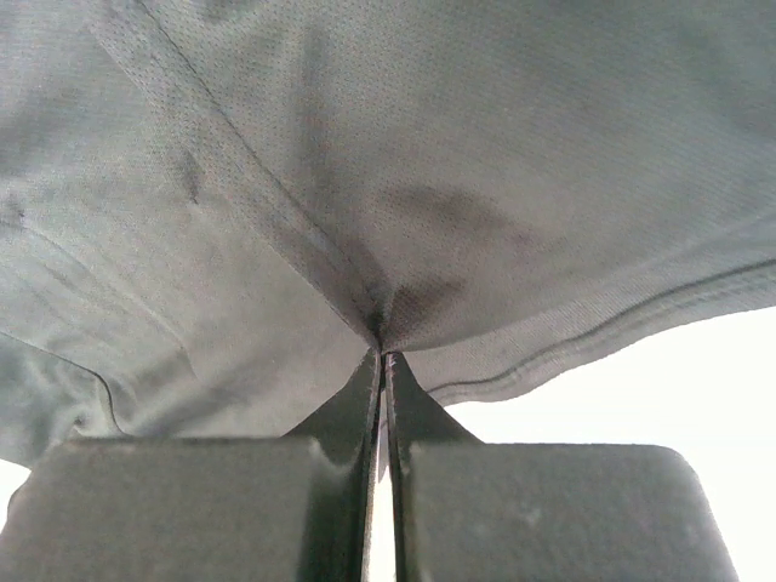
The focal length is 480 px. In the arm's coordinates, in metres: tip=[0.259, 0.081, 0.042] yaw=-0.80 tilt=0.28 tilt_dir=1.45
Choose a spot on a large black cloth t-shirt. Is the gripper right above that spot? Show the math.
Large black cloth t-shirt: at (255, 190)
Spot straight below the gripper: (397, 307)
Gap right in the image ≈ -0.048 m
Gap up in the image ≈ 0.040 m
Image right, in the arm's axes = (cos(yaw), sin(yaw)) = (cos(-0.80), sin(-0.80)) = (0.697, -0.717)
Image up, in the arm's axes = (-sin(yaw), cos(yaw)) = (0.717, 0.697)
Move = gap right · image right + gap up · image up = -0.048 · (0.697, -0.717) + 0.040 · (0.717, 0.697) = (-0.005, 0.062) m
Goal = tip + move = (0.259, 0.081) + (-0.005, 0.062) = (0.254, 0.143) m
Length of the move = √((-0.005)² + 0.062²) = 0.062 m
Lined up (within 0.02 m)? 0.062 ≥ 0.02, so no
